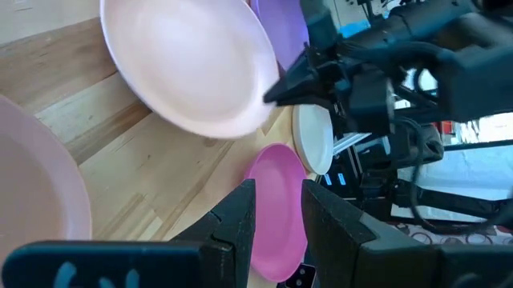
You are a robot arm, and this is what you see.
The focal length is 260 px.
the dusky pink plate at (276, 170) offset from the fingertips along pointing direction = 29.4 cm
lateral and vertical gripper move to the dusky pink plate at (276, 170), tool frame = right 2.0 cm and down 12.9 cm
